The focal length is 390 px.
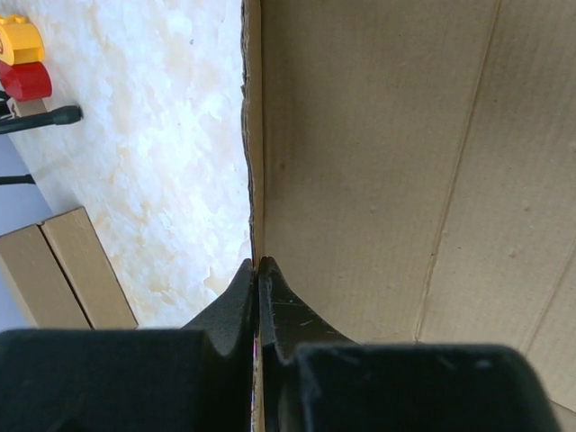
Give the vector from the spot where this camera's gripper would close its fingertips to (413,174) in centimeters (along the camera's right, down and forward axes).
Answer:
(7.6, -4.1, 5.9)

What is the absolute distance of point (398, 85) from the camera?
0.631ft

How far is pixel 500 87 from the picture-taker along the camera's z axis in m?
0.175

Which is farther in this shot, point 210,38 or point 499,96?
point 210,38

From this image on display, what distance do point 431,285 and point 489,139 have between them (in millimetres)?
88

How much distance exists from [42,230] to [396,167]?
1.468 ft

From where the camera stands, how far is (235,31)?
8.95 inches

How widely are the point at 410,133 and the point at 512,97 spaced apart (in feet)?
0.148

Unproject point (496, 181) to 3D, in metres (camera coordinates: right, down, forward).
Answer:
(0.098, -0.016, 0.191)

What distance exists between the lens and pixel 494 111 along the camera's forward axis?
0.590 feet

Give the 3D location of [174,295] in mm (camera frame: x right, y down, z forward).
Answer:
(-124, 87, 415)

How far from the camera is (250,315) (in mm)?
93

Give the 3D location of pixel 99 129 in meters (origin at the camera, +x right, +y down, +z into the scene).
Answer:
(-0.191, -0.088, 0.378)

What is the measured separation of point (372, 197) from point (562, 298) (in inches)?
4.01

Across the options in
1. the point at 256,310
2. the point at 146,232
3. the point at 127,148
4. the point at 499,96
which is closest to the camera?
the point at 256,310

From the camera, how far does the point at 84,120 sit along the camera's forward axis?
393 mm

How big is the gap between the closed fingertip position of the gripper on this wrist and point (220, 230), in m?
0.171

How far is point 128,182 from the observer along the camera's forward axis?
0.382 meters

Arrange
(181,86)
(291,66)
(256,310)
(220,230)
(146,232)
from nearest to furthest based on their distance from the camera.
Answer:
(256,310) → (291,66) → (181,86) → (220,230) → (146,232)

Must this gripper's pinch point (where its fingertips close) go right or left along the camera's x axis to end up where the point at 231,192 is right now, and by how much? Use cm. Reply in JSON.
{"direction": "left", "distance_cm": 3.1}

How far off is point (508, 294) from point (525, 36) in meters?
0.124

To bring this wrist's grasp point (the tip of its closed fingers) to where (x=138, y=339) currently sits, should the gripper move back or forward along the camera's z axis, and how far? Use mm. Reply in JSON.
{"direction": "back", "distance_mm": 116}

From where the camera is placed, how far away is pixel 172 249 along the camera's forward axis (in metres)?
0.378

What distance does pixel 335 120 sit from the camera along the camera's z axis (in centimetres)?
21.1

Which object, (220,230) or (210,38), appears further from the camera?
(220,230)

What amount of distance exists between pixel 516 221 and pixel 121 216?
0.376 metres

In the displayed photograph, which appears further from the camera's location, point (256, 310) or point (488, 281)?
point (488, 281)
